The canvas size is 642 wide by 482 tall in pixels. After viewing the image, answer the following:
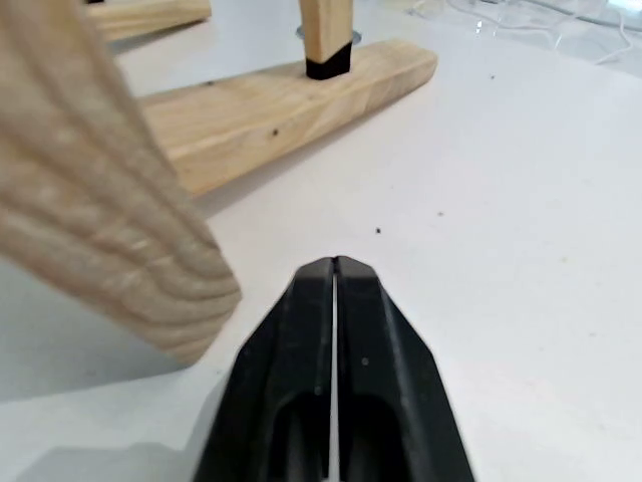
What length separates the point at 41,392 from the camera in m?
0.08

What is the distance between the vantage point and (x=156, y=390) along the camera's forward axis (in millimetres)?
85

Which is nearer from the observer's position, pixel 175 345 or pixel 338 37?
pixel 175 345

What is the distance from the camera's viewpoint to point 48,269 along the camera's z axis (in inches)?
2.18

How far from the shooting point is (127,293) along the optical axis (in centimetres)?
6.7

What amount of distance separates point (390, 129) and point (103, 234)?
164mm

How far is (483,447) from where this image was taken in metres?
0.08

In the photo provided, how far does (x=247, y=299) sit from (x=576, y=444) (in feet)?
0.34

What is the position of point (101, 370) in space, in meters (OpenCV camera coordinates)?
(-0.064, 0.033, 0.087)

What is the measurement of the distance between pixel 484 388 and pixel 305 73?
16.4cm

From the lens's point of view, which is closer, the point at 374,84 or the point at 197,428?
the point at 197,428

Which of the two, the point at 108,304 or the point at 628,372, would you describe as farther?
the point at 628,372

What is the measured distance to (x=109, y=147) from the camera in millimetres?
58

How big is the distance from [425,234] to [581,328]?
0.205 feet

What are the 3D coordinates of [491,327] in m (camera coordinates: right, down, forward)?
(0.056, 0.024, 0.103)

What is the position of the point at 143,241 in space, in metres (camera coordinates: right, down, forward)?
(-0.040, -0.003, 0.067)

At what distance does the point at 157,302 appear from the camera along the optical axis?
0.08 metres

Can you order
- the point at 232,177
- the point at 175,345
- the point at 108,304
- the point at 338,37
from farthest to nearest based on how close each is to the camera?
1. the point at 338,37
2. the point at 232,177
3. the point at 175,345
4. the point at 108,304

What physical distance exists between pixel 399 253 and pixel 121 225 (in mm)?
94

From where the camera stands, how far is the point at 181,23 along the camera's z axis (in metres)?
0.27

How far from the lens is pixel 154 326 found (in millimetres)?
79

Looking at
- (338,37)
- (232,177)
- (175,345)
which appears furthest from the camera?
(338,37)

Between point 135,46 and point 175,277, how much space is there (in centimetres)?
25.4
